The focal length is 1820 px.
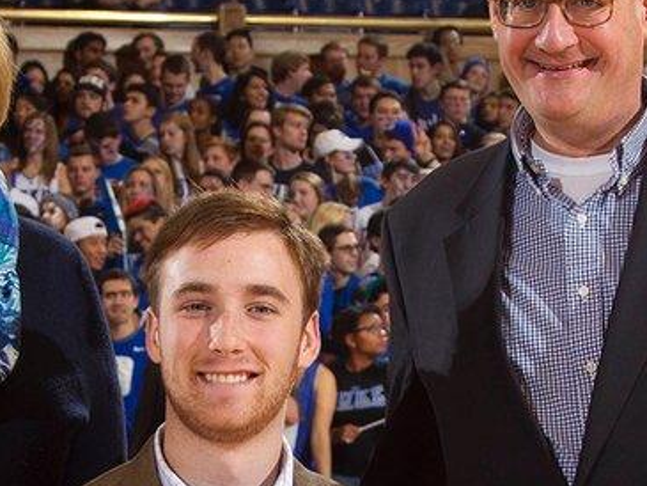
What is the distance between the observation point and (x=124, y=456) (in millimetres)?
2393

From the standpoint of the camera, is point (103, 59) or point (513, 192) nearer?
point (513, 192)

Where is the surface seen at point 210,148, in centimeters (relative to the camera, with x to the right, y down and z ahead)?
(-55, -46, 886)

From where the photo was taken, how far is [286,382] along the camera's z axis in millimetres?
2194

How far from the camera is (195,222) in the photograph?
2.24m

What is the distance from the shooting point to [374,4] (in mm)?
12366

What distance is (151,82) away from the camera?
9.61 meters

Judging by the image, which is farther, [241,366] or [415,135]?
[415,135]

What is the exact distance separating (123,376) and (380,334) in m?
1.03

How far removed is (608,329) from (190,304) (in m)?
0.50

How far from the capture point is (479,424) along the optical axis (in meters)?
2.23

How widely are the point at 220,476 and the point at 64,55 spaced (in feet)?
27.6

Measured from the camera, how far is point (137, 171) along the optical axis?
27.0 feet

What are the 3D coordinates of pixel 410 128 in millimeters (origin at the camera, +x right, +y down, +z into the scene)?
(466, -614, 9861)

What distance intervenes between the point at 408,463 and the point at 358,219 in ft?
20.8

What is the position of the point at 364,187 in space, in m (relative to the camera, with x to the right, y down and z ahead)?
(0.20, -0.27, 8.98)

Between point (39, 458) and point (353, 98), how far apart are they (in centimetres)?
798

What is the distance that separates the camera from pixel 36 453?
7.46ft

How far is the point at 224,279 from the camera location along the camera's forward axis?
2.19 metres

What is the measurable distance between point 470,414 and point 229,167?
654 cm

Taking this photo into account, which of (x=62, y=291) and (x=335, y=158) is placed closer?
(x=62, y=291)
